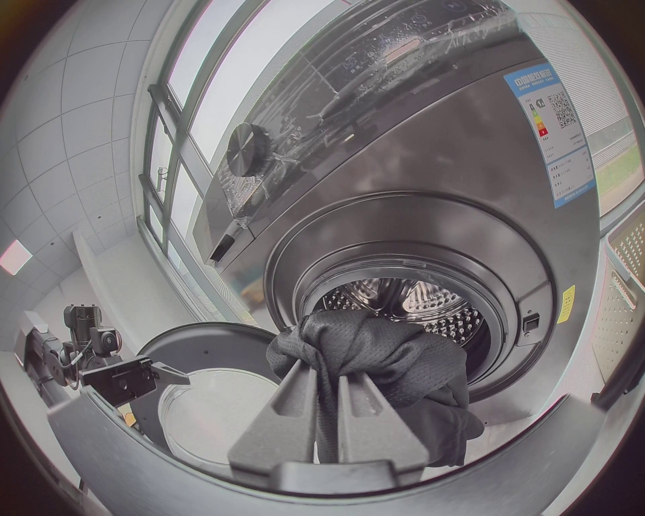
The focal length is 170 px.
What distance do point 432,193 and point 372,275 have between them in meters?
0.10

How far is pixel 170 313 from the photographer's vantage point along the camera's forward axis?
2.74 metres

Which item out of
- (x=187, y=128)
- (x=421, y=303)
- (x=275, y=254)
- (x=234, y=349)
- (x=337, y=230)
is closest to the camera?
(x=337, y=230)

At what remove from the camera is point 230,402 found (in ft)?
0.78

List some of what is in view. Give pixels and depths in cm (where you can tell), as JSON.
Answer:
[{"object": "black garment", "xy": [389, 366]}, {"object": "steel drum", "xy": [410, 302], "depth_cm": 52.6}]

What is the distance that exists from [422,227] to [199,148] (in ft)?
5.86

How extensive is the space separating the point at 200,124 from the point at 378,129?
171.0 cm

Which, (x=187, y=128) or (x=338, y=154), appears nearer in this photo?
(x=338, y=154)

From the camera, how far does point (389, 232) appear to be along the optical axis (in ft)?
0.52

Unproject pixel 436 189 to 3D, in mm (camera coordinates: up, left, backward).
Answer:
(54, -90, -118)

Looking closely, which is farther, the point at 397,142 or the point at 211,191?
the point at 211,191

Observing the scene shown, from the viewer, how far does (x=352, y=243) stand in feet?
0.61

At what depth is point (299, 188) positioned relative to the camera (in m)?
0.17

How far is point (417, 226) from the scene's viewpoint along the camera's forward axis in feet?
0.47

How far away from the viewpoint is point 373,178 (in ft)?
0.44

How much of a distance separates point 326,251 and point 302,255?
0.115ft

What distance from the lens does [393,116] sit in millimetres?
102

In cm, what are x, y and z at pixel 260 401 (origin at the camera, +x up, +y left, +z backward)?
(-26.7, 11.6, -25.6)
